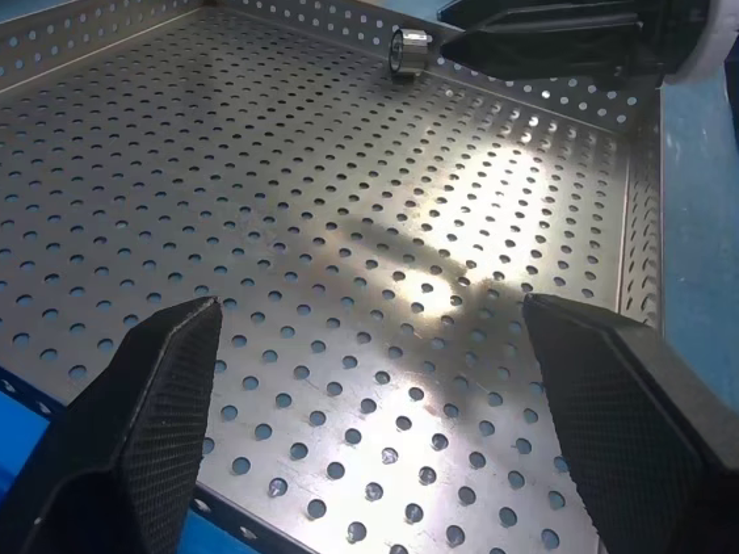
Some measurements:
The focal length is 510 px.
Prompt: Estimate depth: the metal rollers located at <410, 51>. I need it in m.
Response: 0.405m

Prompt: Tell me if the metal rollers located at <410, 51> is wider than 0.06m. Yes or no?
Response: no

